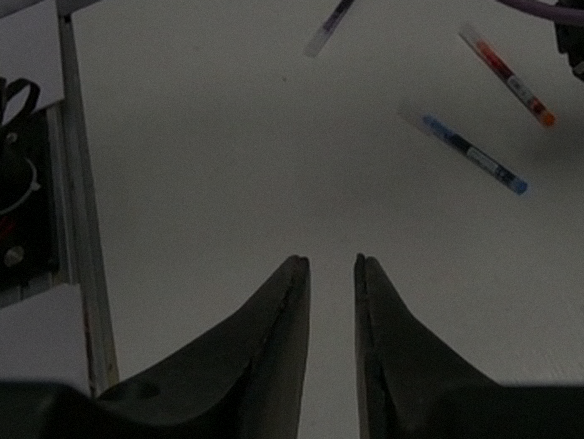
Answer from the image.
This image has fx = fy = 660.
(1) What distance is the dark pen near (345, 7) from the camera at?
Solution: About 0.675 m
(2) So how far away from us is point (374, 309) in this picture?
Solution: About 0.111 m
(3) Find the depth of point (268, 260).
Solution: About 0.545 m
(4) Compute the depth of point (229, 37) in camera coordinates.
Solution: About 0.705 m
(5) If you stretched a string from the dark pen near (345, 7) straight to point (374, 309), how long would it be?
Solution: About 0.612 m
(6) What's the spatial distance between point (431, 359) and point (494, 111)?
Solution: About 0.502 m
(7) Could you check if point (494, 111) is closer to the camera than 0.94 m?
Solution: Yes
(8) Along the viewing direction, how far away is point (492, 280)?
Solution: About 0.476 m
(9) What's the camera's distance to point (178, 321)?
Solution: About 0.542 m
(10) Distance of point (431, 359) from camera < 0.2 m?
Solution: Yes
